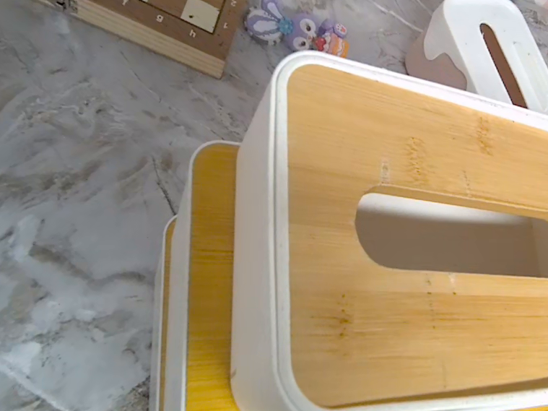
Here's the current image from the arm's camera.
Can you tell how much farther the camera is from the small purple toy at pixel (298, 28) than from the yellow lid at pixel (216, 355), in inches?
roughly 10.8 in
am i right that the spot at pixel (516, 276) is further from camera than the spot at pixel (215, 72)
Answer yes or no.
no
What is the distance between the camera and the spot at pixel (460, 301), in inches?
roughly 6.3 in
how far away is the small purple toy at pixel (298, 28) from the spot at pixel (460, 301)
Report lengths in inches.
roughly 14.4 in
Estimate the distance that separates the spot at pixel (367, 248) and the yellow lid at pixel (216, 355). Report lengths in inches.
roughly 2.8 in
